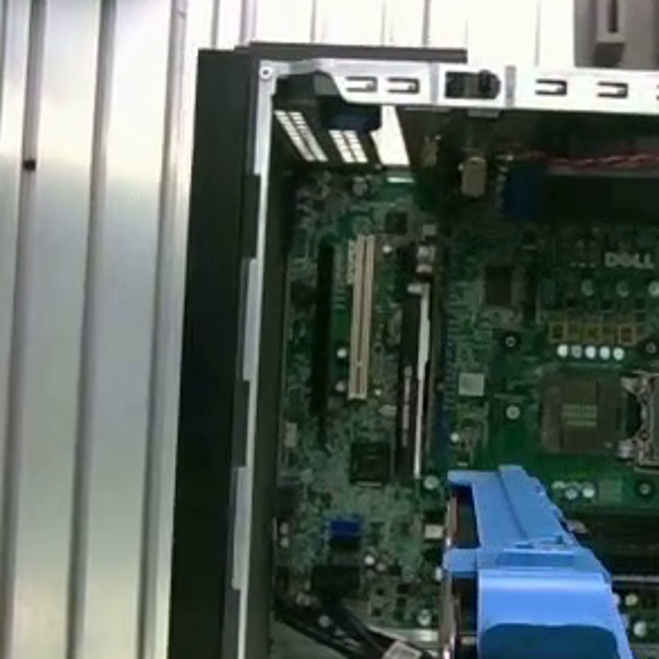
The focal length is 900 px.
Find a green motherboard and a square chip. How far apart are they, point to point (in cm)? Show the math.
Green motherboard: pixel (464, 333), depth ≈ 47.7 cm
Square chip: pixel (581, 405), depth ≈ 47.5 cm
Offset in the image plane ≈ 7.3 cm
Depth offset = 47.7 - 47.5 = 0.2 cm
Total distance = sqrt(offset in the image plane^2 + depth offset^2) = sqrt(7.3^2 + 0.2^2) = 7.3 cm
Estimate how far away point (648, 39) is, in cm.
48.9
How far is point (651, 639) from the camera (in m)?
0.47
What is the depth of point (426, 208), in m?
0.48
